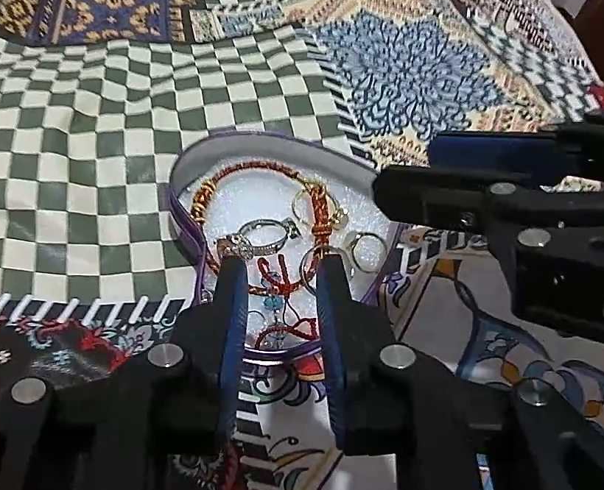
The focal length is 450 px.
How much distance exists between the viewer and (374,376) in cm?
8.0

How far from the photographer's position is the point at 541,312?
0.083m

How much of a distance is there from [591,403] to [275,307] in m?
0.139

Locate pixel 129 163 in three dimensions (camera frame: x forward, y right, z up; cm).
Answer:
(20.4, -8.3, 3.7)

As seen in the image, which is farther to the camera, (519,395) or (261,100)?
(261,100)

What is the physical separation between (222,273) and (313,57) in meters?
0.193

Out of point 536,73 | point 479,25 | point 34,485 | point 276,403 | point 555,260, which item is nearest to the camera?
point 34,485

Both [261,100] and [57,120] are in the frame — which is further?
[261,100]

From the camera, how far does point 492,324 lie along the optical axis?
170 mm

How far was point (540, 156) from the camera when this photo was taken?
13.6cm

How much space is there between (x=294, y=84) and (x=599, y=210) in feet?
0.625

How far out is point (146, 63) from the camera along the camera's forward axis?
0.830 ft

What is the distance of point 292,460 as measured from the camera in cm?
15.1

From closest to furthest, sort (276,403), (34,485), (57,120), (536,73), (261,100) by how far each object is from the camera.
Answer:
(34,485), (276,403), (57,120), (261,100), (536,73)

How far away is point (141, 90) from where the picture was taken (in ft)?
0.773

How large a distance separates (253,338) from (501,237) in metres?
0.096

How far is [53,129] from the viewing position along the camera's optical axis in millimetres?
192

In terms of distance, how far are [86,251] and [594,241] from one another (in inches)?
7.36

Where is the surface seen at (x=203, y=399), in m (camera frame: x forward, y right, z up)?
(0.078, -0.017, -0.029)

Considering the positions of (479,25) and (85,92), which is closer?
(85,92)

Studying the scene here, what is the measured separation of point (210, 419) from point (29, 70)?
0.234 meters

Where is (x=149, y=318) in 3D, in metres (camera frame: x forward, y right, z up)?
(0.179, -0.062, -0.032)

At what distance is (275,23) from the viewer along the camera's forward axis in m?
0.301
